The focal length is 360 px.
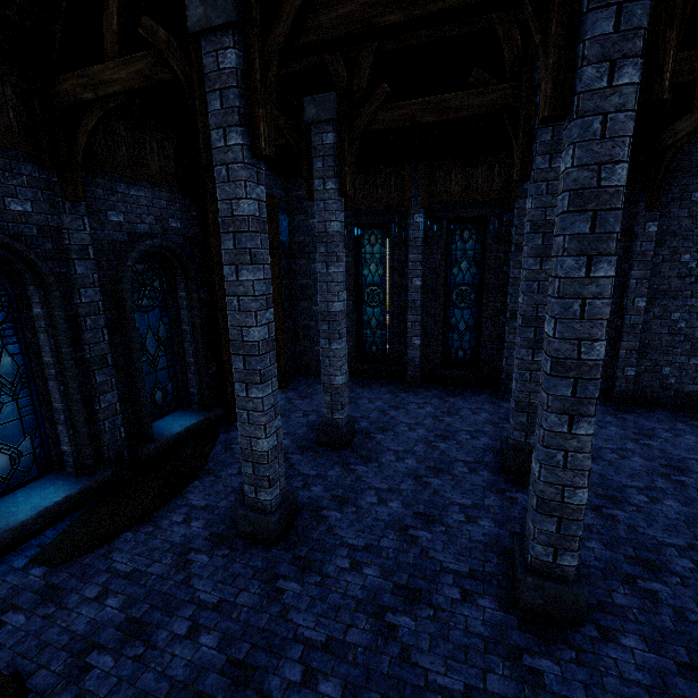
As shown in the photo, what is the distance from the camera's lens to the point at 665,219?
30.6 ft

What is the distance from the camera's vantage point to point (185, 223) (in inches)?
329

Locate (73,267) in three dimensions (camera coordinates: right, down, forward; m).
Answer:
(-4.64, -1.38, 6.04)

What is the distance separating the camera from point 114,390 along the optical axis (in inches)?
271

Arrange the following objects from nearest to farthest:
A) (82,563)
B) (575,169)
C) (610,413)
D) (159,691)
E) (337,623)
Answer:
(575,169)
(159,691)
(337,623)
(82,563)
(610,413)

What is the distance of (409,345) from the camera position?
12.3 metres

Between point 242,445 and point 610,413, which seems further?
point 610,413

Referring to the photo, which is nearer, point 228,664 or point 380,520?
point 228,664

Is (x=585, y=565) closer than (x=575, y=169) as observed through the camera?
No

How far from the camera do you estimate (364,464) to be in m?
7.73

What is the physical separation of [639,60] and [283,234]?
35.1 ft

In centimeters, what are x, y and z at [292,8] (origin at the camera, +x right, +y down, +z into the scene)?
(-63, -378, 397)

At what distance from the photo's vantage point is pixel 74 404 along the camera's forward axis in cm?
605

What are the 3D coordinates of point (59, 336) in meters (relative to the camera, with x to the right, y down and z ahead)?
(-4.65, -0.21, 5.79)

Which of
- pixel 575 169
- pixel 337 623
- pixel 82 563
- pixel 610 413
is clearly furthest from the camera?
pixel 610 413

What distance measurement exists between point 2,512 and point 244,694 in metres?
4.62

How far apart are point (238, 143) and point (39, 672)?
6.28m

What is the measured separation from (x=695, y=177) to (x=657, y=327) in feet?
12.3

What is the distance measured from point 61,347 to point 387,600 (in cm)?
616

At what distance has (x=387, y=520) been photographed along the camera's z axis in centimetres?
607

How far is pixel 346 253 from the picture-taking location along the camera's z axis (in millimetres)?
12529

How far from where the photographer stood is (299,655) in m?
4.03

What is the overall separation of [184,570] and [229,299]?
12.7 ft
